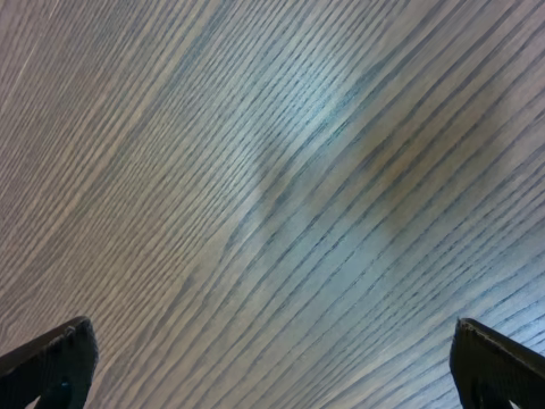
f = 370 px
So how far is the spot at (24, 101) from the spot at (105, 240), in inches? 4.2 inches
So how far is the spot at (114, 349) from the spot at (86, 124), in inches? 6.4 inches
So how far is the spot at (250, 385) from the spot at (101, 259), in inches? 5.3 inches
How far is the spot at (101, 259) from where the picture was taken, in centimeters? 25.7 centimeters
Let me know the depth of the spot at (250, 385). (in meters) 0.251 meters
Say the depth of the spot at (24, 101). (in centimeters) 24.3 centimeters
